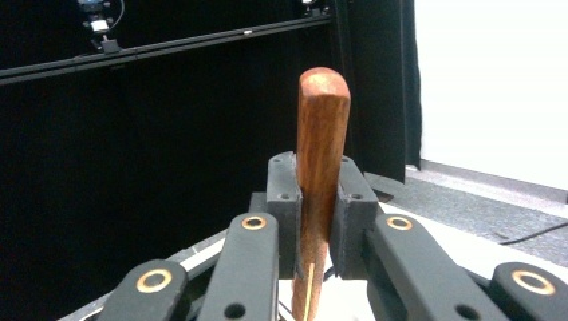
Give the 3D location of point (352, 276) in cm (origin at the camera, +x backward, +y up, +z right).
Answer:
(-8.1, -3.2, 1.9)

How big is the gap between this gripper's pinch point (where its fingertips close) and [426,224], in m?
0.52

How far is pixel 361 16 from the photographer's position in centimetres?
139.9

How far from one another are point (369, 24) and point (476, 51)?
2.037ft

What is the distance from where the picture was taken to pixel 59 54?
963 millimetres

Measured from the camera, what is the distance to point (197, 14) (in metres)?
1.19

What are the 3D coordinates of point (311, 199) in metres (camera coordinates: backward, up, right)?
(-0.084, -0.012, 0.008)

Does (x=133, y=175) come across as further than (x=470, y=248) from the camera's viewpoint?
Yes

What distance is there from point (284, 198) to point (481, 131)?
1.93 m

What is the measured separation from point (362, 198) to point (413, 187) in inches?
77.54

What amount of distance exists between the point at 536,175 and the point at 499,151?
0.664ft

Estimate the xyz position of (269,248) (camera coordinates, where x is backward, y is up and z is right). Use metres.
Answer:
(-0.063, -0.019, -0.003)

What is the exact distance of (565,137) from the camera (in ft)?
4.45

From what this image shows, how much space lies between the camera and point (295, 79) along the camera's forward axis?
152.8 centimetres

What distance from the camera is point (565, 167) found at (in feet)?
4.58

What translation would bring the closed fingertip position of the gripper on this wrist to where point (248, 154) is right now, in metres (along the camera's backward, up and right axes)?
(-1.340, 0.035, -0.183)

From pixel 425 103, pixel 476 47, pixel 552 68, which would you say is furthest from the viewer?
pixel 425 103

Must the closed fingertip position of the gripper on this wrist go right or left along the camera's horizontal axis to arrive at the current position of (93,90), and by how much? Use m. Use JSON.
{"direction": "left", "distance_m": 0.685}

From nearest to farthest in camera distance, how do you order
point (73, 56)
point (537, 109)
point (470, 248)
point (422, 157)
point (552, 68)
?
1. point (470, 248)
2. point (73, 56)
3. point (552, 68)
4. point (537, 109)
5. point (422, 157)

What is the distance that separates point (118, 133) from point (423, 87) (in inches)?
67.08

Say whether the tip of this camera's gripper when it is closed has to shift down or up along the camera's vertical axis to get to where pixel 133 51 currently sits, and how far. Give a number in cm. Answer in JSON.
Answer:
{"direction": "up", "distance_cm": 40.7}

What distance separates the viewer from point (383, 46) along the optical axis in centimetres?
136.7

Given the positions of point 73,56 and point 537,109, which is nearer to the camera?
point 73,56

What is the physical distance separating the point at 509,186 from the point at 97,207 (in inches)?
80.21

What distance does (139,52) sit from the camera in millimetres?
1080

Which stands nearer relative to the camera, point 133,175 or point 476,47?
point 133,175

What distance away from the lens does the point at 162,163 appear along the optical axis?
1220mm
